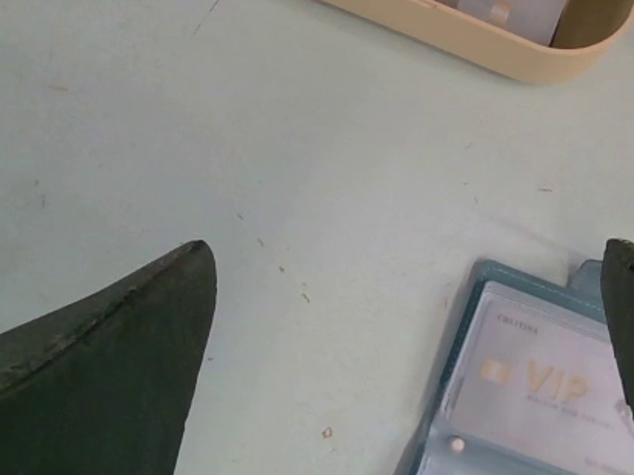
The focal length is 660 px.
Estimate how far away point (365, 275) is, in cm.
29.3
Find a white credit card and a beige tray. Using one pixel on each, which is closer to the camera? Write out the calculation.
White credit card: at (539, 403), depth ≈ 27.2 cm
Beige tray: at (599, 11), depth ≈ 31.4 cm
Comparison: 27.2 < 31.4
Closer to the camera: white credit card
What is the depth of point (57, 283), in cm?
28.0
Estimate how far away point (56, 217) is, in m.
0.29
